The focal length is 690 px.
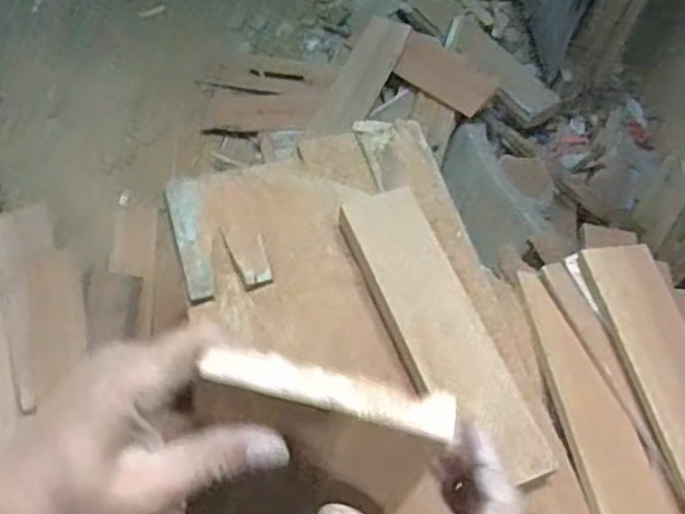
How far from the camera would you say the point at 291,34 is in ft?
6.75

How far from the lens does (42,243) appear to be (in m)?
1.57

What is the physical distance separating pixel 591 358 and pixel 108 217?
1221 mm

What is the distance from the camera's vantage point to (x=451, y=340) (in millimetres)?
869

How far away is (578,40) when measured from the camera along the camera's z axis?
163.2cm

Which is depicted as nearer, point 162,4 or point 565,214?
point 565,214

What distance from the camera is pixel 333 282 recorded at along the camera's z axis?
0.95 meters

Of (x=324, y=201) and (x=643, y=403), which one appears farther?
(x=324, y=201)

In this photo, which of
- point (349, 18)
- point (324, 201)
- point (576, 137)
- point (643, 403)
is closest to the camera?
point (643, 403)

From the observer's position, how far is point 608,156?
1862 mm

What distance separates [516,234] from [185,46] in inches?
43.48

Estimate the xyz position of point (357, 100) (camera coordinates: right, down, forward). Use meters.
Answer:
(0.038, -0.406, 1.795)

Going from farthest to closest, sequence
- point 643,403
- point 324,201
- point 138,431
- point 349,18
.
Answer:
point 349,18 > point 324,201 > point 643,403 > point 138,431

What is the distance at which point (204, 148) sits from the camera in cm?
185.8

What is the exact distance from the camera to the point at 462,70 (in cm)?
177.1

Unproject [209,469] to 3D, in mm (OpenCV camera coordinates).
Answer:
(-56, 90, 287)

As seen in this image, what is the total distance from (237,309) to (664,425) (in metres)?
0.59

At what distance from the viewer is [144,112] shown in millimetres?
1886

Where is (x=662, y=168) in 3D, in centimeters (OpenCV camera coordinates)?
(95.1, -26.2, 204.9)

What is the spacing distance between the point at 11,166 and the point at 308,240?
46.55 inches

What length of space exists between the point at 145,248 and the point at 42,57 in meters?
0.72

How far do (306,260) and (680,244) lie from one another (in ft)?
4.56

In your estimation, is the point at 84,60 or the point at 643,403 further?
the point at 84,60
